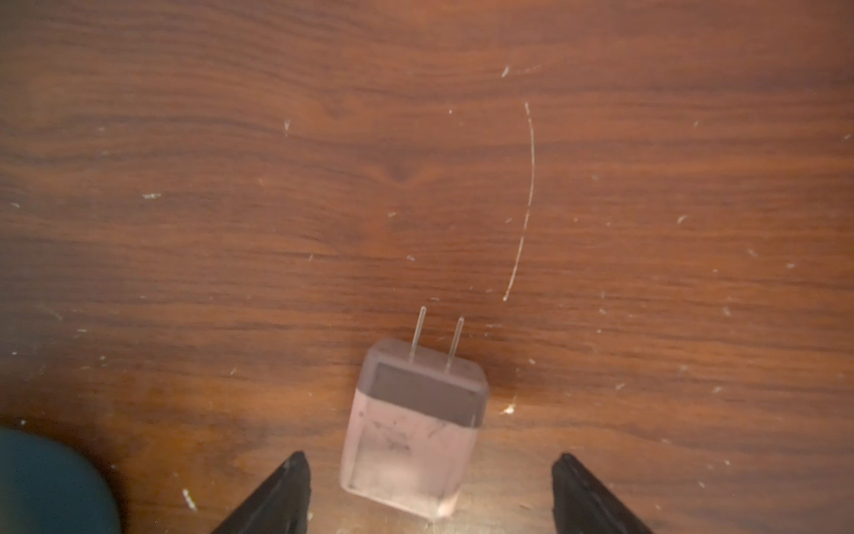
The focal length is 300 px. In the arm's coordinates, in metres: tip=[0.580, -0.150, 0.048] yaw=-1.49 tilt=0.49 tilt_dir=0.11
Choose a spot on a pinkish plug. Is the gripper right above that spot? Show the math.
Pinkish plug: pixel (413, 424)
Where the gripper would land: (427, 448)
Error right in the picture ≈ -0.004 m
Error up in the picture ≈ 0.008 m
Picture right, in the arm's axes = (cos(yaw), sin(yaw)) = (cos(-1.49), sin(-1.49)) = (0.081, -0.997)
Picture up, in the arm's axes = (-sin(yaw), cos(yaw)) = (0.997, 0.081)
Move = error right × picture right + error up × picture up = -0.004 × (0.081, -0.997) + 0.008 × (0.997, 0.081) = (0.008, 0.005) m
Target = tip + move = (0.580, -0.150) + (0.008, 0.005) = (0.588, -0.145) m
Distance to move = √(0.008² + 0.005²) = 0.009 m
Lined up (within 0.02 m)? 0.009 < 0.02, so yes
